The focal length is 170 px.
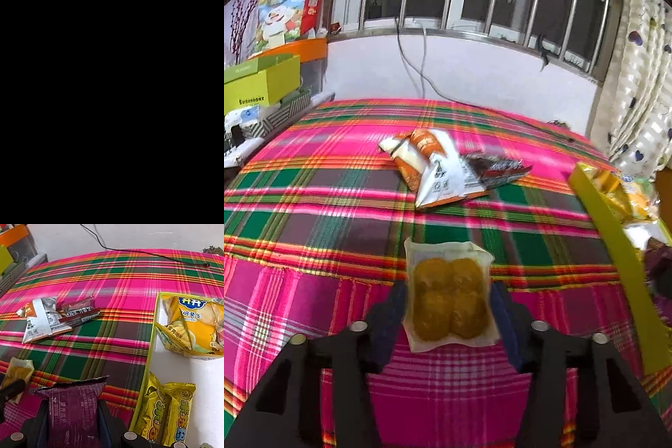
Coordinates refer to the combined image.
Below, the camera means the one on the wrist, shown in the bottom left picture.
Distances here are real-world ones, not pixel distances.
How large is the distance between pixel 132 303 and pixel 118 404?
0.183 m

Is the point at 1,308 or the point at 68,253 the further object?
the point at 68,253

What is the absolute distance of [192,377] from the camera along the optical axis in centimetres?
18.1

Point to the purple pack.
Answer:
[73, 420]

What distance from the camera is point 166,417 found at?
0.456 ft

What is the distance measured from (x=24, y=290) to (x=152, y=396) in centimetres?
48.2

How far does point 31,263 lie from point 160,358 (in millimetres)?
776

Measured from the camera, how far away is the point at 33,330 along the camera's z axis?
25.1 cm

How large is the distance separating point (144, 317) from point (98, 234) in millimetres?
603

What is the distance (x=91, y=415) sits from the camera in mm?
100

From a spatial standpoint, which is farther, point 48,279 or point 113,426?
point 48,279

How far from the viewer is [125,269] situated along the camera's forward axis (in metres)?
0.400

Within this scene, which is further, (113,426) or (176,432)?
(176,432)

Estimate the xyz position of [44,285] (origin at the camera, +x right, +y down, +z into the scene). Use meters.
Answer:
(-0.185, -0.152, 0.436)

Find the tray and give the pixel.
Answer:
(151, 356)

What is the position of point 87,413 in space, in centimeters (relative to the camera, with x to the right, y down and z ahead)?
(-1.5, 5.1, 10.0)

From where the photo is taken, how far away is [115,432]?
0.080 meters

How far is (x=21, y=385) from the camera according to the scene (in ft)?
0.613

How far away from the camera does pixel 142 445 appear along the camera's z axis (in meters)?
0.069
